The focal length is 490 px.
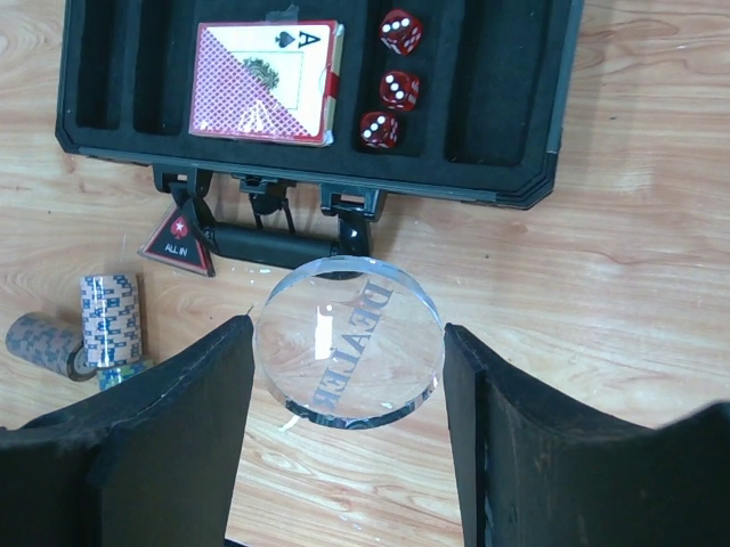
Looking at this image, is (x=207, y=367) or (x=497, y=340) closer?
(x=207, y=367)

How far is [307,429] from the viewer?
348 millimetres

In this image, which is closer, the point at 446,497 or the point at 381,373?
the point at 381,373

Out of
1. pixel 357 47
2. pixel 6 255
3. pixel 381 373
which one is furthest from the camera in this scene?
pixel 6 255

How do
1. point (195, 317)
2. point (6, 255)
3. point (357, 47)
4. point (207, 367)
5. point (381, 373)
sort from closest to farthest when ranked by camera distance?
point (207, 367), point (381, 373), point (357, 47), point (195, 317), point (6, 255)

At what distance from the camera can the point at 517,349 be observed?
0.298 m

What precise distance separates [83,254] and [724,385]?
0.462 meters

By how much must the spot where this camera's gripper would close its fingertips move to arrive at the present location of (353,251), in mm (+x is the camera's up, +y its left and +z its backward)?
(31, 2, -149)

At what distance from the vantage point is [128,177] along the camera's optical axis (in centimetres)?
38.9

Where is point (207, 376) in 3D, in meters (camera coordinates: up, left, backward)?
(-0.021, 0.033, -0.101)

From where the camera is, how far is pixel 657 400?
0.274 meters

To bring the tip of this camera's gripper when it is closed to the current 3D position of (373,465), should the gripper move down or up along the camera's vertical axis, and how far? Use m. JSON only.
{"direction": "down", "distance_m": 0.114}

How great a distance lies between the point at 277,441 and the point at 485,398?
0.298 metres

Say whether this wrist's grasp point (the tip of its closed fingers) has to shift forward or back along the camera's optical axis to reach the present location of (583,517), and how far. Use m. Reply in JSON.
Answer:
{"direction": "back", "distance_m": 0.095}

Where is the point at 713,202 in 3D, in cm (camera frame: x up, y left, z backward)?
(3.8, -18.8, -25.9)

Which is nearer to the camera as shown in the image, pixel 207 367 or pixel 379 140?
pixel 207 367

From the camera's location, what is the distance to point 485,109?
0.878 feet

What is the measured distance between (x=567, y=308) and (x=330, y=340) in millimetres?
191

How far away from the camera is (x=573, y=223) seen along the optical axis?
283 millimetres

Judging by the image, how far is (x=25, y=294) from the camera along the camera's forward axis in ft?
1.429

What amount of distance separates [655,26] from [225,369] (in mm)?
290

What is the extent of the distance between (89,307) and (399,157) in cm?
25.6

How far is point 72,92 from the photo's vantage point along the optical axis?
1.102 feet

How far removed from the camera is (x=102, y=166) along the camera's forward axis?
1.305 ft

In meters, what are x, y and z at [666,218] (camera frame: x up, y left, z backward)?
(0.031, -0.167, -0.267)

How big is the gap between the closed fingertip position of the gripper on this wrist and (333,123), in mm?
158
